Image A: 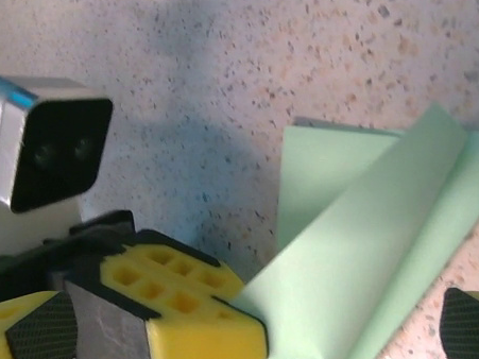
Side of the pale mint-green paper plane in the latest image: right.
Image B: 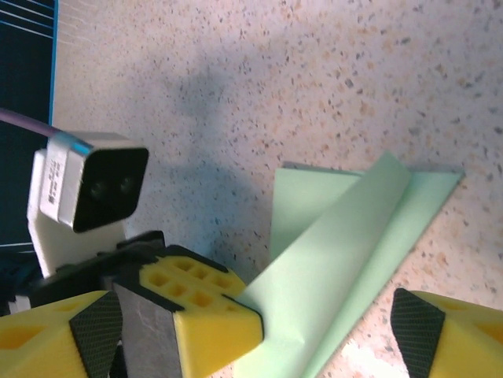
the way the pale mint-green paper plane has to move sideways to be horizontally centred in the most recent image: left.
